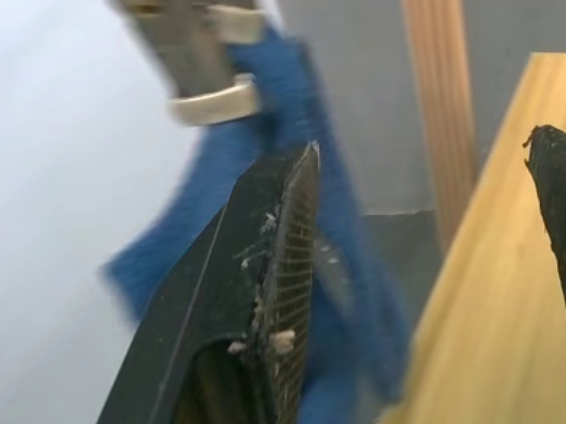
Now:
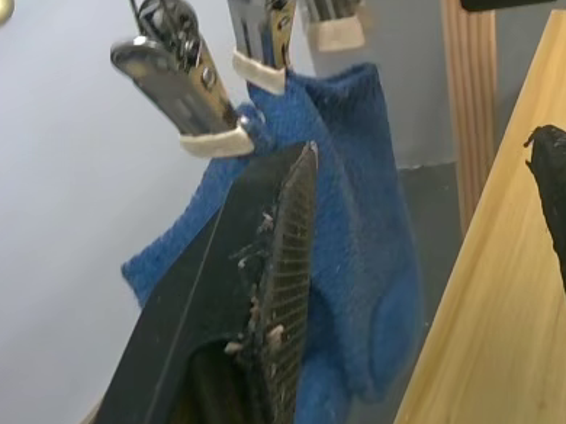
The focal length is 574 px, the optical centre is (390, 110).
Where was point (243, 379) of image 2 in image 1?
on the gripper
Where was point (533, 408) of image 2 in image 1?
out of view
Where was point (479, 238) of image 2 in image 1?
[443, 299]
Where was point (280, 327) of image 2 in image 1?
on the gripper
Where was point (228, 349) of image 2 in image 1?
on the gripper
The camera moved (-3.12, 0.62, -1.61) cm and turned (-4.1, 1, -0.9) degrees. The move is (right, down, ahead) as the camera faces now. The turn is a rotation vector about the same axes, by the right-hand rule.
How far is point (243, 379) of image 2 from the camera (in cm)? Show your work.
Match in image 1: it moves with the camera, so can't triangulate
Estimated depth ≈ 6.0 cm
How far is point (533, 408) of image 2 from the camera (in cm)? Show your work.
Match in image 1: out of view, so can't triangulate
Estimated depth ≈ 25.8 cm
